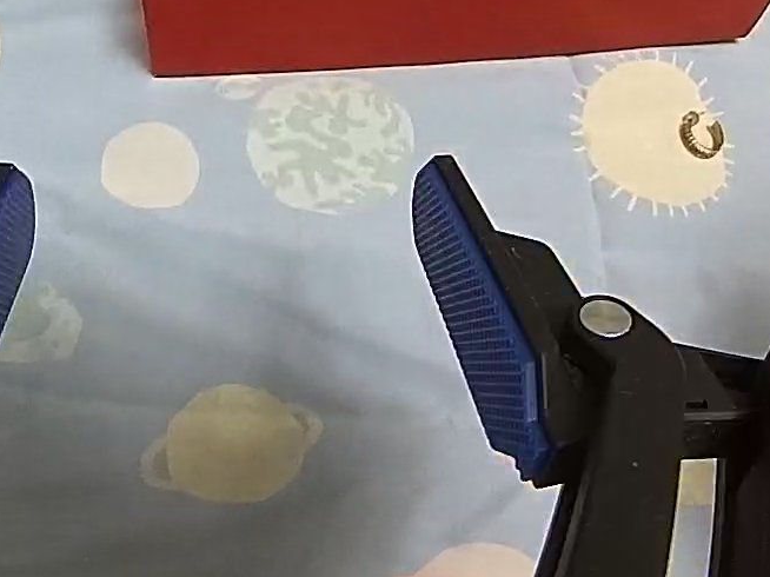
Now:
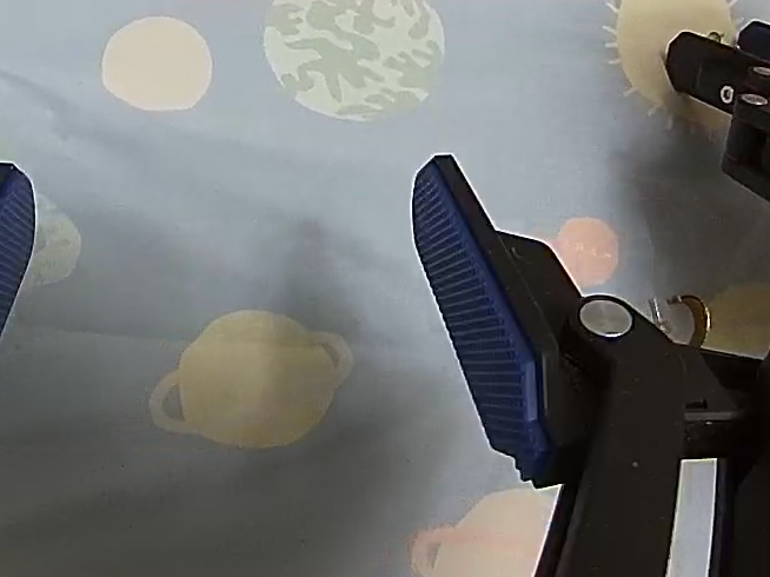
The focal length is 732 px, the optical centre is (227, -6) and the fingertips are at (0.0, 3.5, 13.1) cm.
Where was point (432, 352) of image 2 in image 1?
[395, 420]
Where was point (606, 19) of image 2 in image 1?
[573, 109]
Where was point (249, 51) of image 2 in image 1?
[233, 152]
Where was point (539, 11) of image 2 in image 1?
[508, 103]
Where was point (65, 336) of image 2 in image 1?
[67, 404]
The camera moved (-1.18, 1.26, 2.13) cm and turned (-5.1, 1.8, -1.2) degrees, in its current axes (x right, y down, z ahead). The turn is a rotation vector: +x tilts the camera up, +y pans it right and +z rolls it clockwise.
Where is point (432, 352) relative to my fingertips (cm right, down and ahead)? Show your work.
Match in image 1: (395, 420)
Lens distortion: large, but it mostly cancels out here
Without the rotation = (395, 420) rotated by (5.1, -1.8, 1.2) degrees = (356, 337)
Parallax in x = 356 - 432 = -76 px
Pixels from centre = 356 - 227 = 129 px
Depth = (focal length · move right - pixels from centre · move ahead) / parallax = (732 · (-1.18) - 129 · 2.13) / (-76) = (-863.76 - 274.77) / (-76) = -1138.53 / (-76) = 15.0 cm
Right of the camera ≈ 4.7 cm
Down from the camera ≈ 8.3 cm
Offset = (right, down, depth) - fingertips = (4.7, 8.3, 15.0) - (0.0, 3.5, 13.1) = (4.7, 4.8, 1.9) cm
If I closed now, would that point be between the fingertips? no
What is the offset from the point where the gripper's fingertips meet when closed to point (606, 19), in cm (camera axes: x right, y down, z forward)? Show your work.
Match in image 1: (573, 109)
Lens distortion: too large to triangulate
Estimated depth ≈ 21.4 cm
Right of the camera ≈ 12.3 cm
Down from the camera ≈ 0.8 cm
Offset = (right, down, depth) - fingertips = (12.3, 0.8, 21.4) - (0.0, 3.5, 13.1) = (12.3, -2.7, 8.3) cm
If I closed now, would that point be between the fingertips? no
